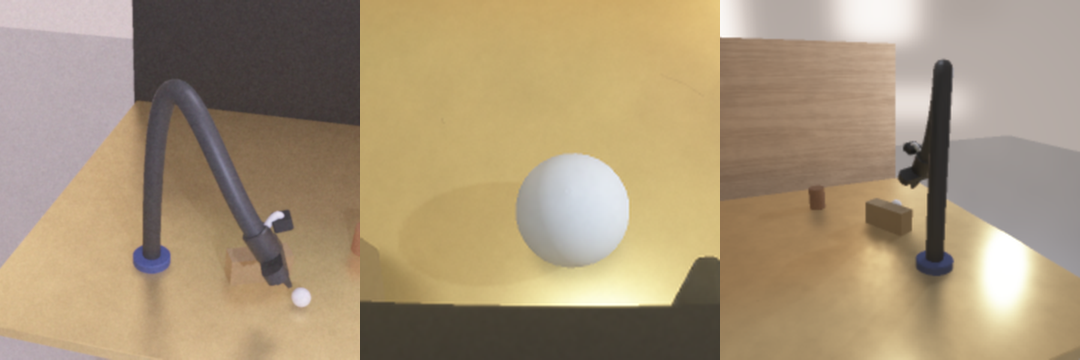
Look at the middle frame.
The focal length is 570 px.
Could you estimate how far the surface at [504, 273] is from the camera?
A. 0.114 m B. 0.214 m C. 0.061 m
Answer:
B
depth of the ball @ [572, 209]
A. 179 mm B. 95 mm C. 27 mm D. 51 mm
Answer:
A
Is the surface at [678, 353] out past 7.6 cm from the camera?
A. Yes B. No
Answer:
B
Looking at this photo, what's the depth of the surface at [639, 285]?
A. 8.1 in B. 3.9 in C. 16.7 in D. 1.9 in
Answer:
A
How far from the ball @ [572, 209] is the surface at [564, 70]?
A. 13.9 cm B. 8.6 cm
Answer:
B
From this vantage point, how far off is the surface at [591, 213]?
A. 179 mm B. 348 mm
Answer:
A
